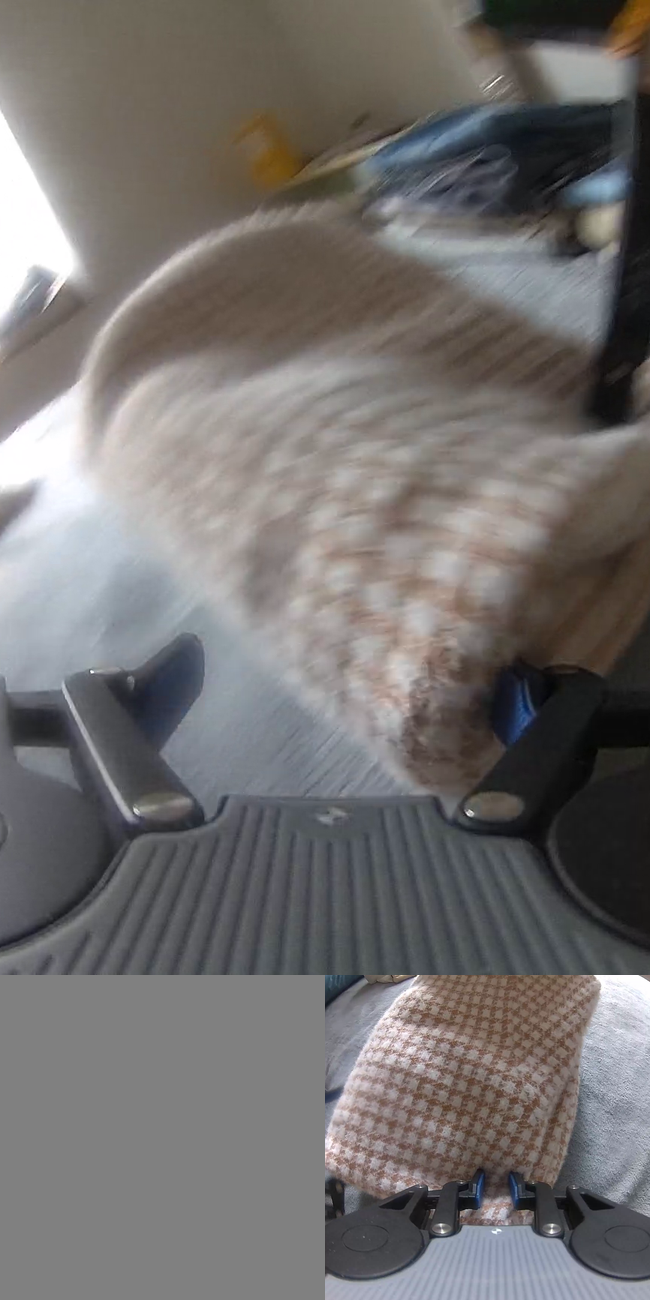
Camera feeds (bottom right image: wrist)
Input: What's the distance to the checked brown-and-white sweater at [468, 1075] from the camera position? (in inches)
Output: 5.5 inches
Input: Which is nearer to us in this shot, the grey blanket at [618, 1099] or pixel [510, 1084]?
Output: Pixel [510, 1084]
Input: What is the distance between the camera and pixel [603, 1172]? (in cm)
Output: 20.4 centimeters
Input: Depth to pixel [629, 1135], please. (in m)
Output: 0.220 meters
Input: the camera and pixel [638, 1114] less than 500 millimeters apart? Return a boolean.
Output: True
